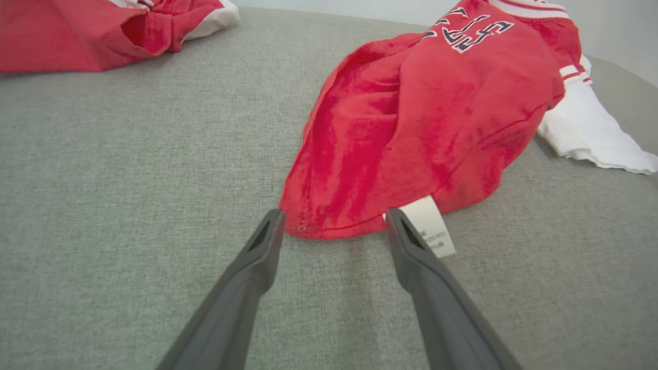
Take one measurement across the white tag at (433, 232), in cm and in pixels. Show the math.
True span ≈ 2.9 cm
Opposite edges: (414, 201), (448, 255)
Apparent span = √((448 − 414)² + (255 − 201)²) = 64 px
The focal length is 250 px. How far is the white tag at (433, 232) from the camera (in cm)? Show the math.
Distance from the camera = focal length × true span ÷ apparent span = 250 × 2.9 ÷ 64 = 11.3 cm
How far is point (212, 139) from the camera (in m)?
0.147
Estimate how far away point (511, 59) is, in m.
0.167
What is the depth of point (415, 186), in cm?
12.6
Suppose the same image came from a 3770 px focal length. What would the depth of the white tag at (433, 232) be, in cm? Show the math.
Distance from the camera = focal length × true span ÷ apparent span = 3770 × 2.9 ÷ 64 = 170.8 cm
